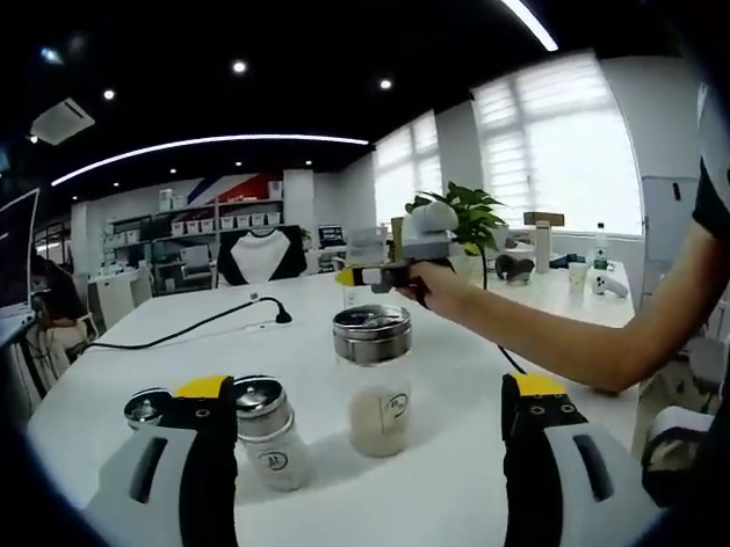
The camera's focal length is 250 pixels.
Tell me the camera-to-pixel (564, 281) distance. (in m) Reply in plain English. Roughly 0.697 m.
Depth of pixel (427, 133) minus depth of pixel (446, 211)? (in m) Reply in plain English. By about 2.704 m.
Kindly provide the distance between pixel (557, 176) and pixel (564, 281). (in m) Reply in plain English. Looks like 1.647 m.
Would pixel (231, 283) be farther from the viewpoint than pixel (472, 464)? Yep.
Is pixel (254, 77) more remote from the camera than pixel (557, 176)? Yep.
